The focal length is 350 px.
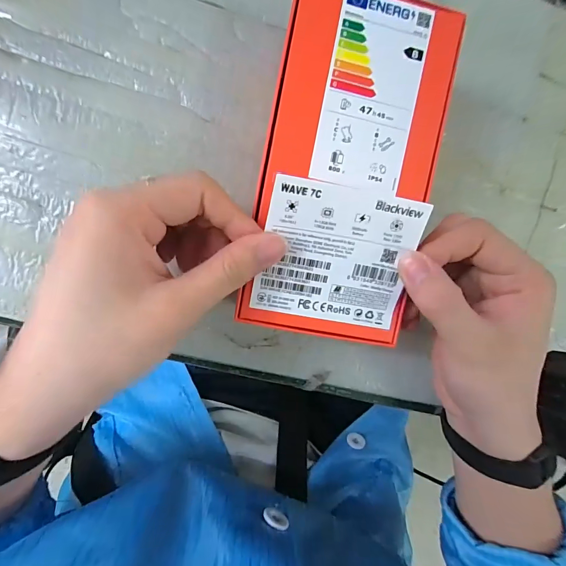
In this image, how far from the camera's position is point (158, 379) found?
1.260 feet

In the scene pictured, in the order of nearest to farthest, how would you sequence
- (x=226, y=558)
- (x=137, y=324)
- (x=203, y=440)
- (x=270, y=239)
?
(x=137, y=324) < (x=270, y=239) < (x=226, y=558) < (x=203, y=440)

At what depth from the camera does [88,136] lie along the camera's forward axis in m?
0.219

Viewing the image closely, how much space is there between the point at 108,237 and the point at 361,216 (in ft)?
0.369

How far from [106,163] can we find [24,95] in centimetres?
6.0

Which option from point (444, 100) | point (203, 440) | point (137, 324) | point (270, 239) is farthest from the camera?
point (203, 440)

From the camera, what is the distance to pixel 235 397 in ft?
1.215

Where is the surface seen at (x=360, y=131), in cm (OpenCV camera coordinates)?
(4.0, -7.9, 18.2)

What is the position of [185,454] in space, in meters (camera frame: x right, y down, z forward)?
(-0.093, 0.163, 0.333)

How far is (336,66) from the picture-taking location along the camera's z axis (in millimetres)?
177

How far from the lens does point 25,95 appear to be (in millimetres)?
212

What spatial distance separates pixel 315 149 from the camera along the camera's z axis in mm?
180

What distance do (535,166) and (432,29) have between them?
140 millimetres

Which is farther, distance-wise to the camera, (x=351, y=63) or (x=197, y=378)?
(x=197, y=378)

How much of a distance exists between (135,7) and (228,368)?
239 millimetres

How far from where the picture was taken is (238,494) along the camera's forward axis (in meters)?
0.266

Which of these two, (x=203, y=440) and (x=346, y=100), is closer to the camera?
(x=346, y=100)

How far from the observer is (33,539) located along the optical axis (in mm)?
176

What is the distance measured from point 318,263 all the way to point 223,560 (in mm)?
187

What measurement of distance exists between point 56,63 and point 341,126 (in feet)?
0.591

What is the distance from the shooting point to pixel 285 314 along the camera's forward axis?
0.188m

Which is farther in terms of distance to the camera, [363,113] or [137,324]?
[363,113]

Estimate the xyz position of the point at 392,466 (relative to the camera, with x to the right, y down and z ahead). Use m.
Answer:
(0.131, 0.220, 0.419)
